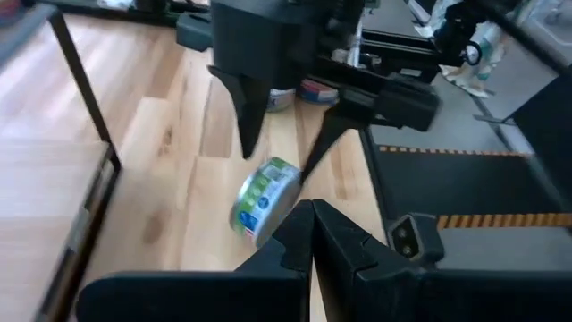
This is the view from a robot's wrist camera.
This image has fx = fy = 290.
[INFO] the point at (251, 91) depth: 21.3 cm.
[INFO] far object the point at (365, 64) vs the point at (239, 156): The point at (365, 64).
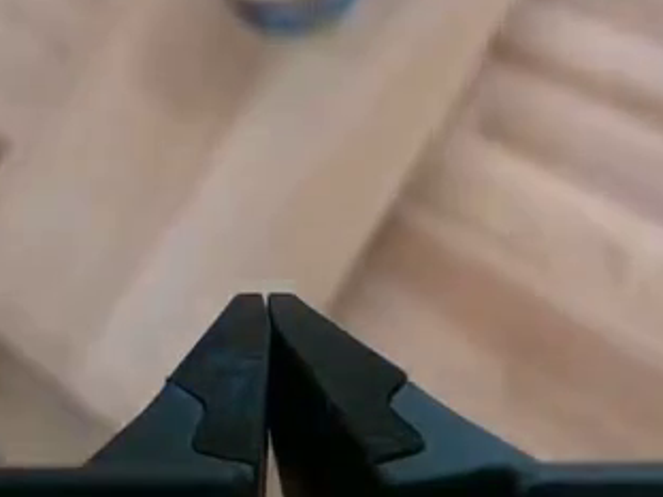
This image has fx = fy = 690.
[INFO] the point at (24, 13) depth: 44.0 cm.
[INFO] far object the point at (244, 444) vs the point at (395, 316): The point at (395, 316).
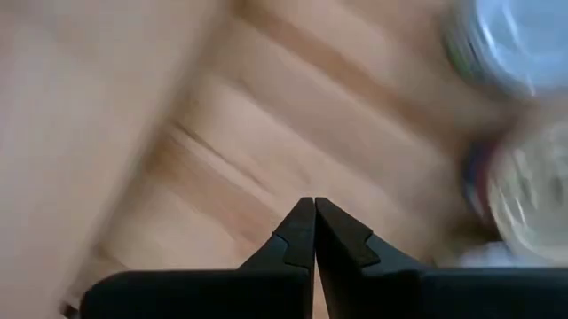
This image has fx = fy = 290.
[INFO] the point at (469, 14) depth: 15.5 cm.
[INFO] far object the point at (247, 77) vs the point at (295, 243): The point at (247, 77).
